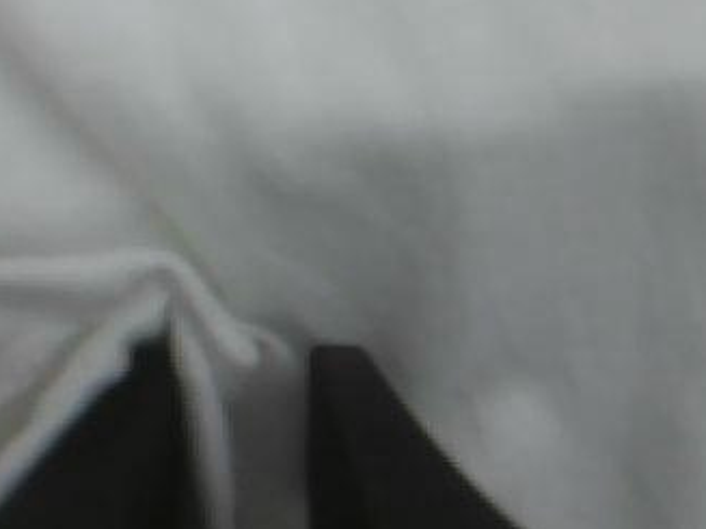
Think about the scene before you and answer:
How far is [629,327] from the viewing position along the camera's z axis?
133 mm

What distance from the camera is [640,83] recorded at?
0.117m

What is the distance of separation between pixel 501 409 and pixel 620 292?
0.77 inches

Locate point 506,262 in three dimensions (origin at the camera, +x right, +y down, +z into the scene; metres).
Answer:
(0.017, 0.000, 0.123)

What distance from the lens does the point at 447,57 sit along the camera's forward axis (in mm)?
112

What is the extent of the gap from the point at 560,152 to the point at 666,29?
1.7 centimetres

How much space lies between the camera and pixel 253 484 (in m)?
0.128

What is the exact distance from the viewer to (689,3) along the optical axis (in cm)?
11.6

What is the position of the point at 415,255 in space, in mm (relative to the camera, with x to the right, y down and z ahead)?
(7, -1, 121)

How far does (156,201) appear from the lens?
0.116m

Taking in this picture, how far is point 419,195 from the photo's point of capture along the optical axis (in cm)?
11.8

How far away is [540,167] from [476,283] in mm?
15

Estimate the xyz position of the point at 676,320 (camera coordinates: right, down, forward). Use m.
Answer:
(0.038, 0.006, 0.134)

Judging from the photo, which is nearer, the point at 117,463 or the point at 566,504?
the point at 117,463

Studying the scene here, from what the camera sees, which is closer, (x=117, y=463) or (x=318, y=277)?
(x=117, y=463)

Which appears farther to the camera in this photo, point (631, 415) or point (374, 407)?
point (631, 415)

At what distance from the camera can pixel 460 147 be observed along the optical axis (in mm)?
116

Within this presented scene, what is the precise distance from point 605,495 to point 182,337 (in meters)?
0.057

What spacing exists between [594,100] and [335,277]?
0.034 m

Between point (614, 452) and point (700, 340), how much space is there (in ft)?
0.056

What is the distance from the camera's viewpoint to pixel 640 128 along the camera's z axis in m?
0.119
